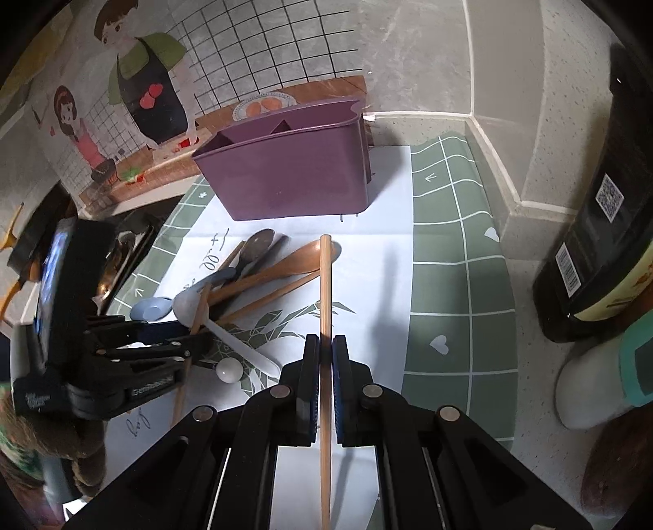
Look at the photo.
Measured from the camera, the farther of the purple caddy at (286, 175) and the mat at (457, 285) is the purple caddy.
